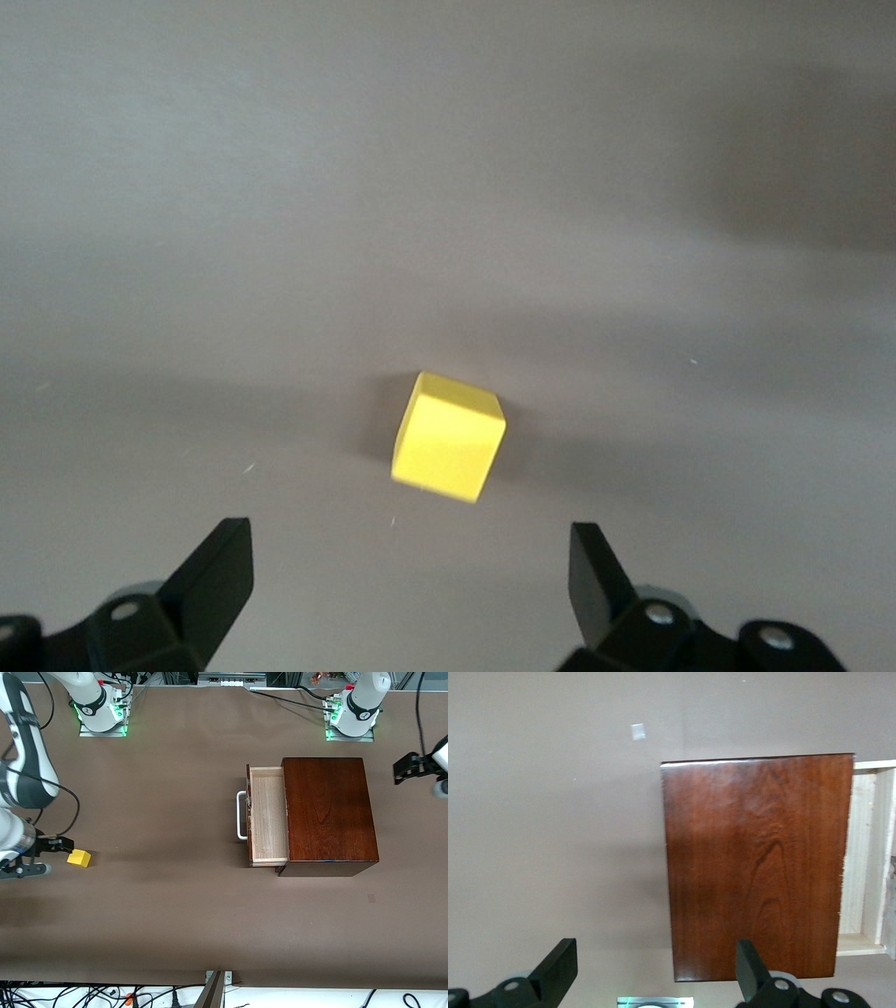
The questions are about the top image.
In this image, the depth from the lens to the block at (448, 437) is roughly 0.29 m.
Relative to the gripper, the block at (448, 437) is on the right.
